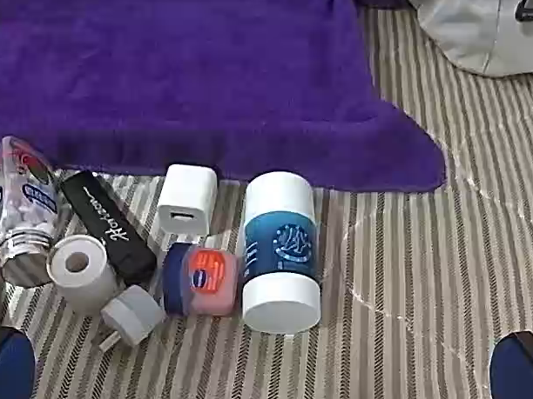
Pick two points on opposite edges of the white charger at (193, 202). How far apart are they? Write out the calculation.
True size ≈ 3.0 cm
Opposite edges: (157, 197), (215, 205)
Apparent size = sqrt((215 - 157)^2 + (205 - 197)^2) = 59 px
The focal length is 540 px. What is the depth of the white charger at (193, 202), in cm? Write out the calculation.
Distance = focal length * true size / apparent size = 540 * 3.0 / 59 = 27.5 cm
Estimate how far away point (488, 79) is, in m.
0.39
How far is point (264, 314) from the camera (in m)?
0.23
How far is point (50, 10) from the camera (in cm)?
42.1
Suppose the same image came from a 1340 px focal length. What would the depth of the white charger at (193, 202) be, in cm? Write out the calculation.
Distance = focal length * true size / apparent size = 1340 * 3.0 / 59 = 68.1 cm
